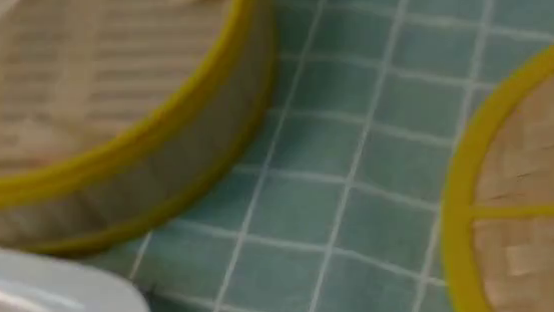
Where along the depth axis is the spot at pixel <362, 169>, counting from the camera (mm)? Number only.
Answer: 470
What is the distance between the camera and the spot at pixel <208, 6> (mm)? Number only.
Answer: 489
From the camera's point of view, which is nearer: the spot at pixel <435, 233> or the spot at pixel <346, 43>?
Answer: spot at pixel <435, 233>
Estimate the distance from the camera to the spot at pixel <176, 71>. (in mm) Number only.
Answer: 464
how far between the spot at pixel <176, 71> and the spot at pixel <362, 169>
(in mm) Number only.
Answer: 106
Roughly how far is the spot at pixel <208, 6> from the spot at pixel <235, 120> in the actual scene (mm)? Number only.
Answer: 70
What distance is the spot at pixel <253, 99> from the camera at (mm)? Number only.
Answer: 471
